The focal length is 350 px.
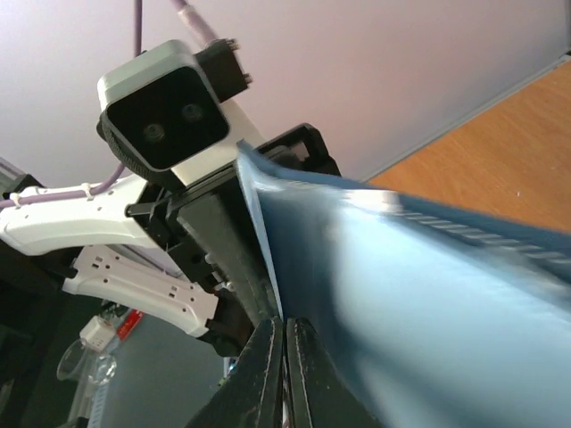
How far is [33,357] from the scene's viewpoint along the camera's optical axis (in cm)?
268.3

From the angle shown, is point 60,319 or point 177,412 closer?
point 177,412

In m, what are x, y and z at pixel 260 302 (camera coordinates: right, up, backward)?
(-0.008, -0.033, -0.126)

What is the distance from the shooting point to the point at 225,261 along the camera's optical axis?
0.463 feet

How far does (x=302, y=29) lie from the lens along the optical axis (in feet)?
1.911

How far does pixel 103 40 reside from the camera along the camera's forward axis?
1.761 feet

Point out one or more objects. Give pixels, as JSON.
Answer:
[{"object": "holder", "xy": [428, 294]}]

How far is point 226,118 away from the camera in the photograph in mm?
158

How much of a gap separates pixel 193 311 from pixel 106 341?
1.687ft

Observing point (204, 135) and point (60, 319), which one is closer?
point (204, 135)

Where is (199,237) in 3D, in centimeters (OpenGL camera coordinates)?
(-3.6, -1.1, -15.2)

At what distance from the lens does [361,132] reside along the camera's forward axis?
2.368 ft

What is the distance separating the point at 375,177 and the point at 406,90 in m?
0.178

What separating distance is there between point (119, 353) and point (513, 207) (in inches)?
34.54

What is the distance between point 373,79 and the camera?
65.4cm

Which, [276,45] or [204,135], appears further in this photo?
[276,45]

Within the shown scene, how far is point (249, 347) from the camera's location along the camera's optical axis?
7.2 cm

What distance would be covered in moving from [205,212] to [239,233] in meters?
0.020
